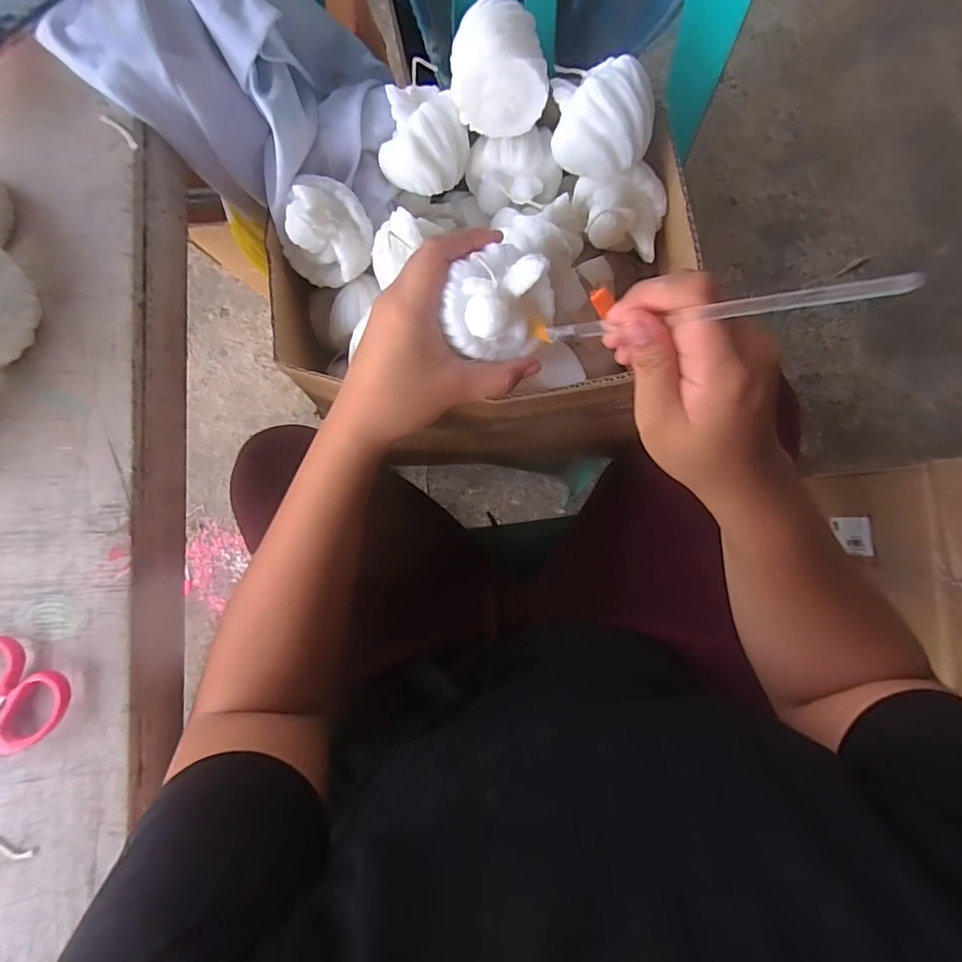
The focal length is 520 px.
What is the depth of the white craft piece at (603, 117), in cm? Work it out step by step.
Edge pixels: (606, 59), (606, 179)
Real size across the line of sight ≈ 8.1 cm
Apparent size = 179 - 59 = 120 px
Distance from the camera = focal length × real size / apparent size = 520 × 8.1 / 120 = 35.1 cm
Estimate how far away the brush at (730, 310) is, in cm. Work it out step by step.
Edge pixels: (538, 338), (924, 280)
Real size across the line of sight ≈ 16.7 cm
Apparent size = √((924 - 538)² + (338 - 280)²) = 390 px
Distance from the camera = focal length × real size / apparent size = 520 × 16.7 / 390 = 22.3 cm
